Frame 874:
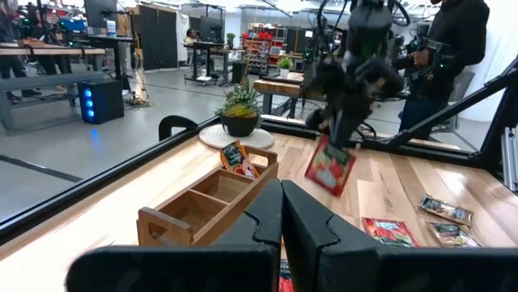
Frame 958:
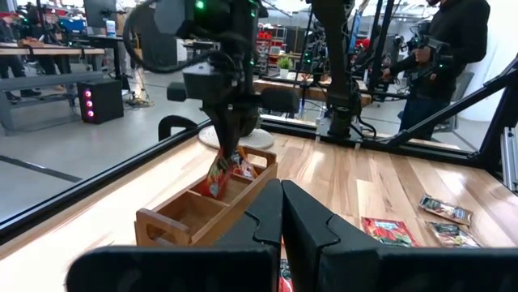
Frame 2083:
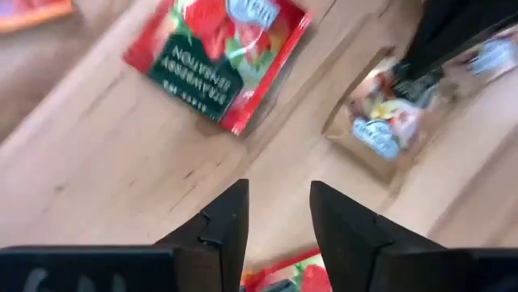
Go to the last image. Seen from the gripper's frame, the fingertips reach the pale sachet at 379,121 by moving 6.0 cm to the right, 1.7 cm up and 5.4 cm forward.
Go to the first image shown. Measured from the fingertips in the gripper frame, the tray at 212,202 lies 7.6 cm to the left, 13.1 cm down and 20.8 cm forward.
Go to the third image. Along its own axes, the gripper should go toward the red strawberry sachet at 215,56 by 3.3 cm to the left and 5.4 cm up.
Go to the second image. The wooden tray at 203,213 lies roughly 27.2 cm from the fingertips.
